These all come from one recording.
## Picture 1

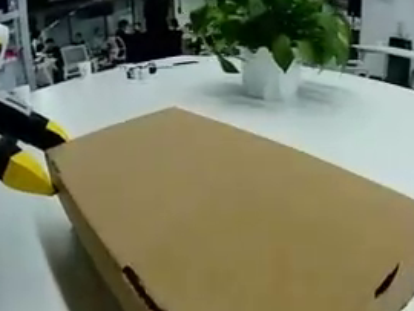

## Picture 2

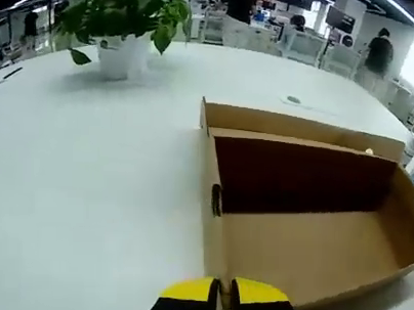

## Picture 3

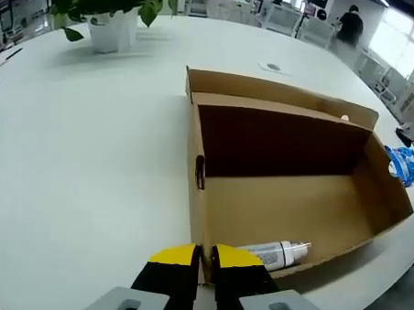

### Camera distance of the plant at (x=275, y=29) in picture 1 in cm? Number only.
63.2

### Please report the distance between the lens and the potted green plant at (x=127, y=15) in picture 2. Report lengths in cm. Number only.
37.1

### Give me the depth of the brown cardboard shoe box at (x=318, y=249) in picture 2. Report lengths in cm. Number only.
20.7

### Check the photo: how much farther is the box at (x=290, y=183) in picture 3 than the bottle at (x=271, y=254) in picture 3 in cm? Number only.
9.1

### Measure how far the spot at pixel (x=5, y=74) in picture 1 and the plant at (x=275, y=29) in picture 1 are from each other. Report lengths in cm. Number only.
205.4

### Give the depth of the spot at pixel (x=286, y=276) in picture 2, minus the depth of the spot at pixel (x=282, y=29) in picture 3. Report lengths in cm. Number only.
-186.2

